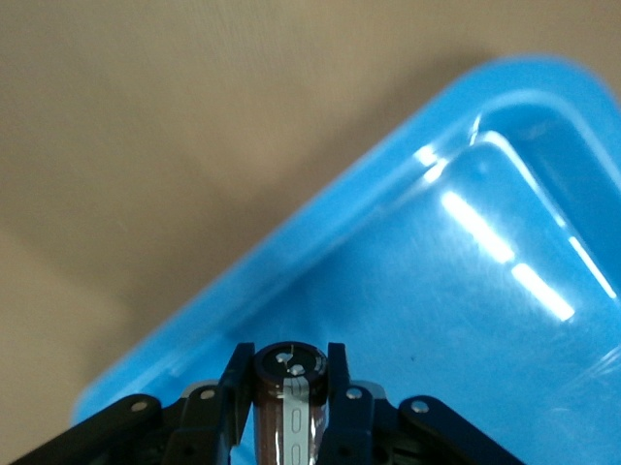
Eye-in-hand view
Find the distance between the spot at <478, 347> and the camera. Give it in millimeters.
approx. 179 mm
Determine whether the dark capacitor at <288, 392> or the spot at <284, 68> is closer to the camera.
the dark capacitor at <288, 392>
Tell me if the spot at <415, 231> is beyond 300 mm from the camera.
nope
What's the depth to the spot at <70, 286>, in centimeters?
approx. 18.8 cm
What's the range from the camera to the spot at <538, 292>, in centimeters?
approx. 17.0 cm
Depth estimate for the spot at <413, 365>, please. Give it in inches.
approx. 7.2 in
